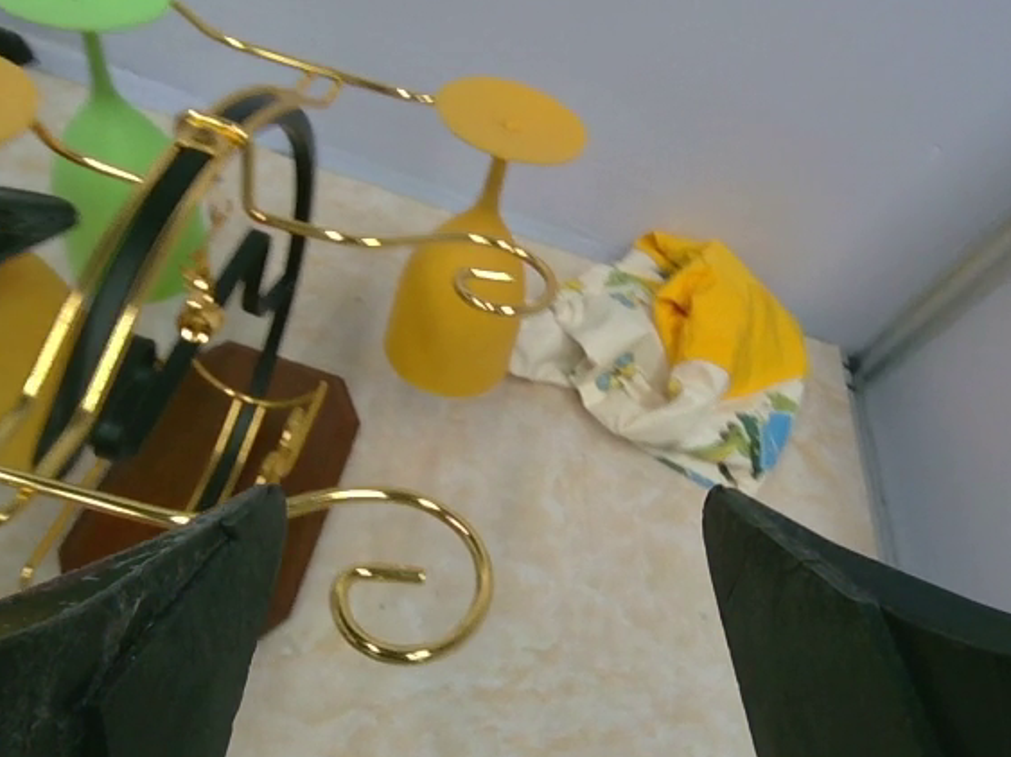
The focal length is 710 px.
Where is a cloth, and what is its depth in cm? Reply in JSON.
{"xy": [674, 343], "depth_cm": 57.3}
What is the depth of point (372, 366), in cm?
55.8
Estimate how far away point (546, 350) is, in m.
0.582
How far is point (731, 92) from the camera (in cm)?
59.2
